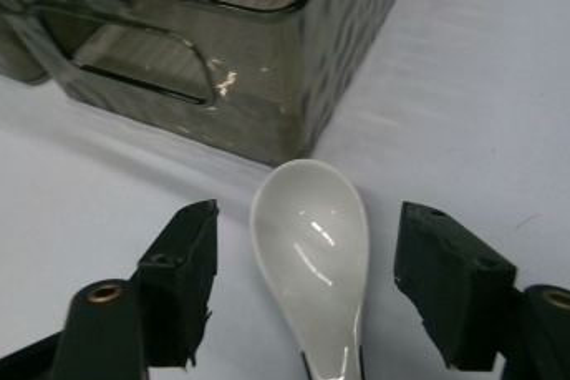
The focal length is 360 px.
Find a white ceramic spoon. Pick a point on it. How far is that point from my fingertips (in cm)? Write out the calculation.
Where the fingertips would meet: pixel (299, 220), depth ≈ 11.2 cm
White ceramic spoon: pixel (307, 214), depth ≈ 13.6 cm
Forward = object depth - fingertip depth = 13.6 - 11.2 = 2.4 cm
Right of the fingertips ≈ 0.5 cm
Down from the fingertips ≈ -0.1 cm
Total distance = √(forward² + right² + down²) = √(2.4² + 0.5² + (-0.1)²) = 2.5 cm
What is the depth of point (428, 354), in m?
0.120
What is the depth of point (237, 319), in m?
0.129
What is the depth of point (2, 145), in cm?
19.1
